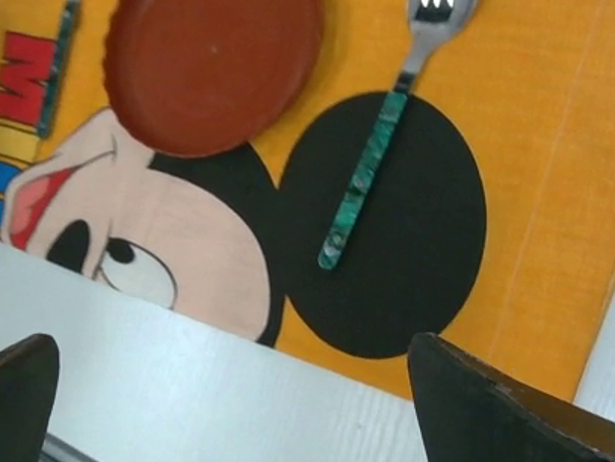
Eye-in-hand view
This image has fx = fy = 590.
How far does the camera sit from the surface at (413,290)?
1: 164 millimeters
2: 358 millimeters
2: 358 millimeters
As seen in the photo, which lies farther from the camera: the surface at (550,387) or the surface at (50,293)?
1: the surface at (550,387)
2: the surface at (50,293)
2: the surface at (50,293)
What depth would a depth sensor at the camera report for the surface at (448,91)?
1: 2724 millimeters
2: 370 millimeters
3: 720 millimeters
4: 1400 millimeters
2: 370 millimeters
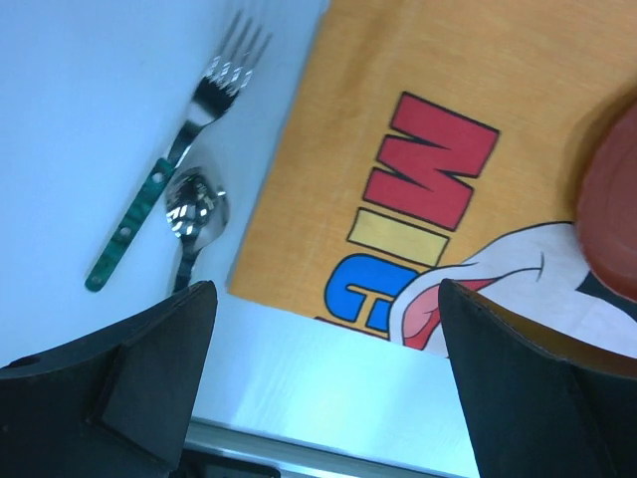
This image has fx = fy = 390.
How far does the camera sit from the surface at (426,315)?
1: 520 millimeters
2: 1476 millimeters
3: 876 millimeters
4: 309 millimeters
4: 309 millimeters
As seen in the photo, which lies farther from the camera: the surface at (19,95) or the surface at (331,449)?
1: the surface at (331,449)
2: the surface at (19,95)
1: the surface at (331,449)
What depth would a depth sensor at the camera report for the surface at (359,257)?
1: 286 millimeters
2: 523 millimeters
1: 286 millimeters
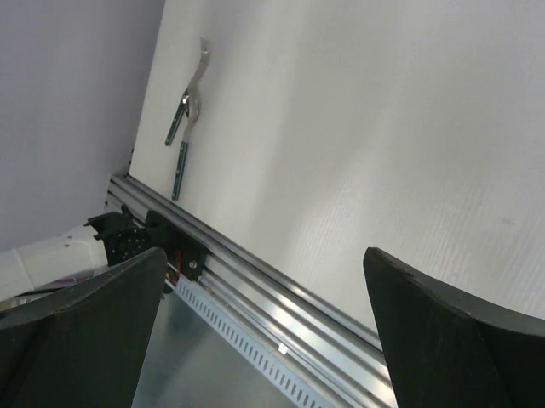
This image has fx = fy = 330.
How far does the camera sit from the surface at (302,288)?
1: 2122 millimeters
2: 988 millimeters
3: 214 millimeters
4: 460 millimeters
4: 460 millimeters
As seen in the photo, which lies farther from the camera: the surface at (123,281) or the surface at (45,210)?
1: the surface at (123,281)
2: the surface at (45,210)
2: the surface at (45,210)
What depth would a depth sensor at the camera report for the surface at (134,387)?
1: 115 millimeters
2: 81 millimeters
1: 115 millimeters
